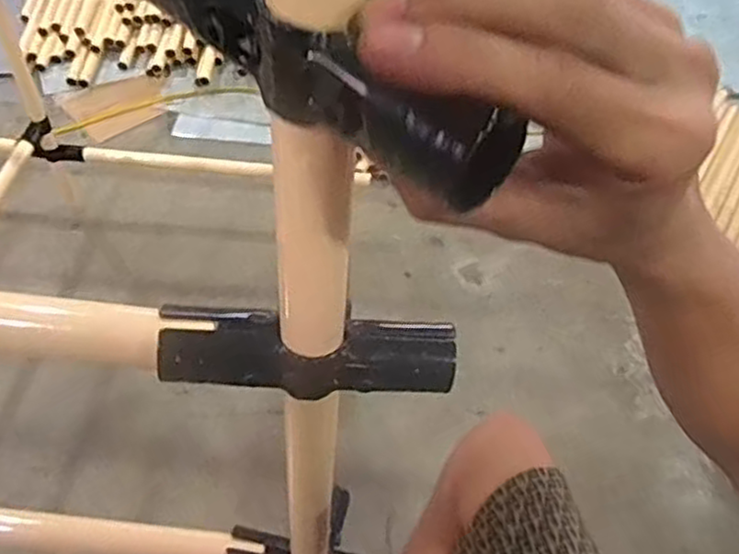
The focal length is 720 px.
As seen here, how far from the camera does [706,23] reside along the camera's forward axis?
2054mm

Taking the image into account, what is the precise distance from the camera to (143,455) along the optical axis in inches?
45.59

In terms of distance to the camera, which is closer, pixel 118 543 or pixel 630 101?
pixel 630 101

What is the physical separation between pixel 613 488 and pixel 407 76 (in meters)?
1.154

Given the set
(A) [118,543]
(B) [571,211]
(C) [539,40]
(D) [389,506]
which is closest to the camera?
(C) [539,40]

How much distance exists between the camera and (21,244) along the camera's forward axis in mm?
1385

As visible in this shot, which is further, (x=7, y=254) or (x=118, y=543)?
(x=7, y=254)

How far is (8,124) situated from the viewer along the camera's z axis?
65.61 inches

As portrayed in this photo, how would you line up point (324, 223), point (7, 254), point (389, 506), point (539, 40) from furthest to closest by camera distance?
point (7, 254) → point (389, 506) → point (324, 223) → point (539, 40)

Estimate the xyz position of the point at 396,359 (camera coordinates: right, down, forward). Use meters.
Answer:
(0.012, 0.037, 0.326)

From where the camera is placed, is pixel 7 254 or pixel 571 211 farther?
pixel 7 254

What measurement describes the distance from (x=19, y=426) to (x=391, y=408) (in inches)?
24.09

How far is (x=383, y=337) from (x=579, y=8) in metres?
0.183

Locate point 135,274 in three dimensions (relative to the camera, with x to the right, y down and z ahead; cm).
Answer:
(-45.0, -0.5, 141.0)

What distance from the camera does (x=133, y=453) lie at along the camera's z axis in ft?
3.802

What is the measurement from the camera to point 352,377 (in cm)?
32.5

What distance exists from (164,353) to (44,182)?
130.8 centimetres

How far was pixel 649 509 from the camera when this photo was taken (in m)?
1.144

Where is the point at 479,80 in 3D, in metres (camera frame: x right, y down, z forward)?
(0.026, -0.047, 0.174)

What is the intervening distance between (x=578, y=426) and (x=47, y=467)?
0.875 metres

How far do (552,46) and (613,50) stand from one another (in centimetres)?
1.7

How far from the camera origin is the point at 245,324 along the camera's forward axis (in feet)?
1.053

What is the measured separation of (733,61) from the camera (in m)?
2.044
